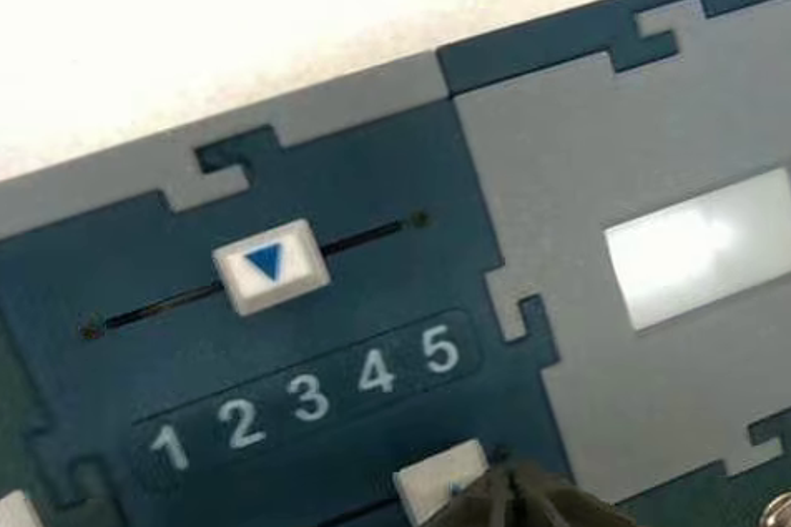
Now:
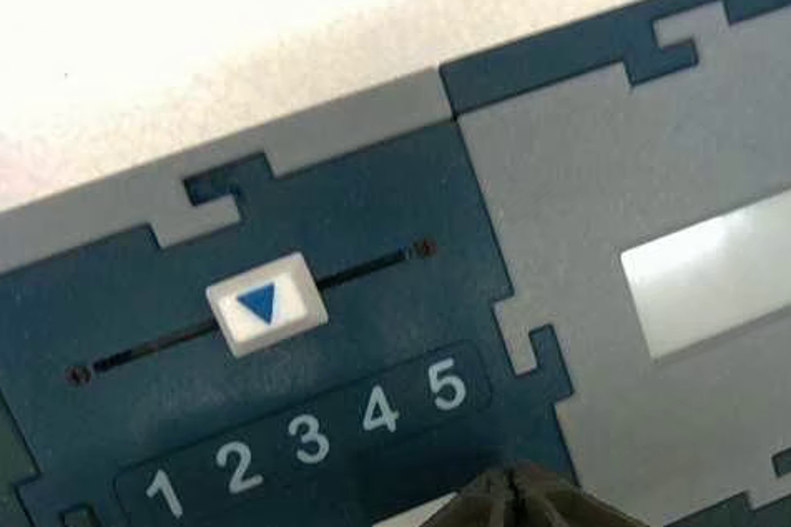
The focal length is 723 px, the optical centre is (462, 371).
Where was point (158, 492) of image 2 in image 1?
[165, 446]
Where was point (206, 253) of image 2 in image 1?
[215, 218]
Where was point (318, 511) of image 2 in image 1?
[316, 467]
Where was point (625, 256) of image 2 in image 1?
[609, 233]
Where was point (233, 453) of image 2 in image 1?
[236, 409]
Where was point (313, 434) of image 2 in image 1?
[312, 393]
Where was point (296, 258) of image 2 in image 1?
[300, 223]
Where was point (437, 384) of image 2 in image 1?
[431, 349]
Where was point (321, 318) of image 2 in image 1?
[323, 280]
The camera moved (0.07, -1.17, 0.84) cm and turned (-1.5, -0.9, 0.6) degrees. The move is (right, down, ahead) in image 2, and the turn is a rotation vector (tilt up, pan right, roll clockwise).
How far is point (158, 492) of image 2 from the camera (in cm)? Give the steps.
Match in image 1: (165, 446)
Lens distortion: small
Corrected for the turn = (165, 446) rotated by (1.5, 0.9, -0.6) degrees = (180, 430)
Parallax in y = 430 − 492 = -62 px
Pixels from centre = 430 − 371 = 59 px
Depth = (focal length × move down − pixels from centre × move ahead) ÷ parallax = (723 × (-1.17) − 59 × 0.84) ÷ (-62) = (-845.91 − 49.56) ÷ (-62) = -895.47 ÷ (-62) = 14.4 cm
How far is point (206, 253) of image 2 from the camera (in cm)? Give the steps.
Match in image 1: (215, 218)
Lens distortion: small
Corrected for the turn = (215, 218) rotated by (1.5, 0.9, -0.6) degrees = (225, 202)
Parallax in y = 202 − 253 = -51 px
Pixels from centre = 202 − 371 = -169 px
Depth = (focal length × move down − pixels from centre × move ahead) ÷ parallax = (723 × (-1.17) − (-169) × 0.84) ÷ (-51) = (-845.91 − (-141.96)) ÷ (-51) = -703.95 ÷ (-51) = 13.8 cm
